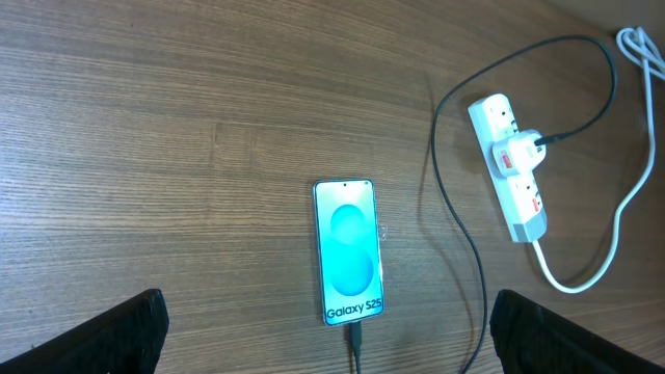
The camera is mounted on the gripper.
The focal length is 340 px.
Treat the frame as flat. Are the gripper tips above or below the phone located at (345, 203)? Below.
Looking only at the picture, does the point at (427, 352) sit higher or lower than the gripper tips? Lower.
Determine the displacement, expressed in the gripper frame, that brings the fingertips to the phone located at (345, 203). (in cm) Right 1.2 cm / down 9.9 cm / forward 24.0 cm.
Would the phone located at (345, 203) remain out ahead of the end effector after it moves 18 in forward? No.
